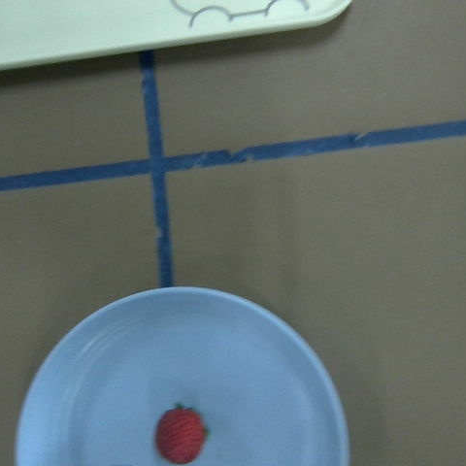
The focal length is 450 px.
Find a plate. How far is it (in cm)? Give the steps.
Location: (199, 349)
Edge pixels: (35, 376), (328, 376)
Size in pixels = 328 - 35 = 293 px
Physical size ≈ 18.1 cm
Distance from the camera = focal length * physical size / size in pixels = 450 * 18.1 / 293 = 27.8 cm
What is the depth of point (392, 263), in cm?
28.8
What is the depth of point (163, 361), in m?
0.29
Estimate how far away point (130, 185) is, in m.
0.30
